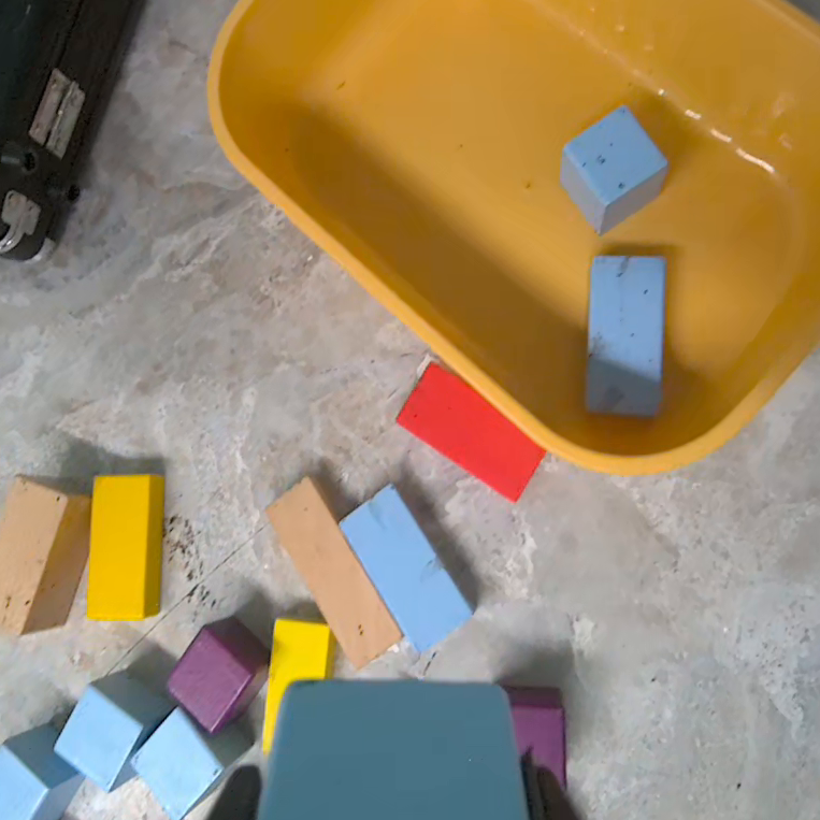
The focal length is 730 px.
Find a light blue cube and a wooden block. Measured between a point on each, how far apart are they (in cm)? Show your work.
Light blue cube: pixel (616, 171), depth: about 28.6 cm
Wooden block: pixel (301, 516), depth: about 31.1 cm
Offset across the image: about 18.2 cm
Depth offset = 31.1 - 28.6 = 2.5 cm
Total distance = sqrt(offset across the image^2 + depth offset^2) = sqrt(18.2^2 + 2.5^2) = 18.4 cm
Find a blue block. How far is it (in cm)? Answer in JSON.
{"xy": [415, 587], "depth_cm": 29.6}
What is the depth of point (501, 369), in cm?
31.4
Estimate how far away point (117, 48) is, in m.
0.378
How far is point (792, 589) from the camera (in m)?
0.284
